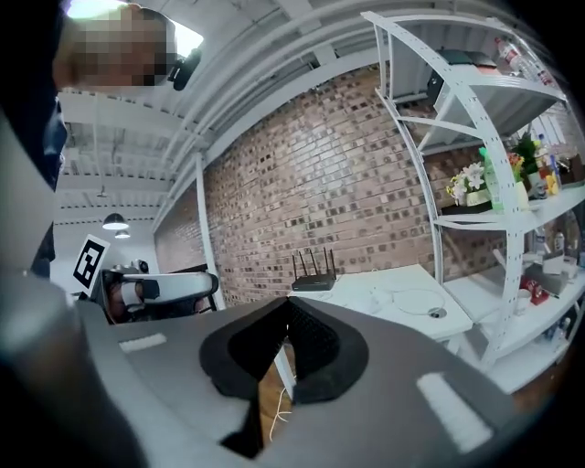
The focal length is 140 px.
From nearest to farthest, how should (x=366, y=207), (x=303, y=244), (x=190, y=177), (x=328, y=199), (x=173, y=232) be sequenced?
1. (x=366, y=207)
2. (x=328, y=199)
3. (x=303, y=244)
4. (x=190, y=177)
5. (x=173, y=232)

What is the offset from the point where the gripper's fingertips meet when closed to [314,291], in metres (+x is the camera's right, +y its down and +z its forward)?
(0.146, 0.307, 0.663)

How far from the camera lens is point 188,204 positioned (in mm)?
2101

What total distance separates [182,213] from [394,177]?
3.20 metres

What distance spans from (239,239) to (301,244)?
2.430 feet

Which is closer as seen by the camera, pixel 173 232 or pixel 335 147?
pixel 335 147

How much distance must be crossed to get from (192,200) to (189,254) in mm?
1003

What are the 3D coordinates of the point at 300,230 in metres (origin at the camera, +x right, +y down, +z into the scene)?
(0.070, 0.004, 1.073)

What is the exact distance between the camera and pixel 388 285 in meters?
0.58

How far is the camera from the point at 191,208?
204.0cm

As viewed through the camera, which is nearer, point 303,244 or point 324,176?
point 324,176

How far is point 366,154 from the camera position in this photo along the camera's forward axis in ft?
2.58

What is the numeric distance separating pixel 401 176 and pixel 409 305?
2.397 ft

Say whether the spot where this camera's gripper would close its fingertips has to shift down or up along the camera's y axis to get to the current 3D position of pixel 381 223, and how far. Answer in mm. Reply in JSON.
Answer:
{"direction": "up", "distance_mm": 96}

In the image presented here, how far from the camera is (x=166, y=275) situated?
109mm

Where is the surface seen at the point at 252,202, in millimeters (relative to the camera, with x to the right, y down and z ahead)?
(-376, -271, 1301)

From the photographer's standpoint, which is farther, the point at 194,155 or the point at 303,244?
the point at 194,155

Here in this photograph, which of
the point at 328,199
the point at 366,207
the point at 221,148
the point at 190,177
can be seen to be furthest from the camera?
the point at 190,177

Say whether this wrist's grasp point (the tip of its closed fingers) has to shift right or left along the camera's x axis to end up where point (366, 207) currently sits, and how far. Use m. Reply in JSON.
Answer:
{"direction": "right", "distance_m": 0.497}

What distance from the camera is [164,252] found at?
10.957 ft

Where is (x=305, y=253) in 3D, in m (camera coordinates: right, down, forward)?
(0.113, 0.183, 1.065)

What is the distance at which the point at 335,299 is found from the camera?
61.5cm

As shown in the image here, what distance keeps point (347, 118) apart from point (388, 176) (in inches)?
20.66

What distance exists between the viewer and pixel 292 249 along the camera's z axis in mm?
1119

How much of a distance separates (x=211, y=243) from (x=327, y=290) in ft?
5.48

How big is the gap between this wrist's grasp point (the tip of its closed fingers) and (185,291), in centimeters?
10.2

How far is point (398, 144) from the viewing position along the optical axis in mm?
669
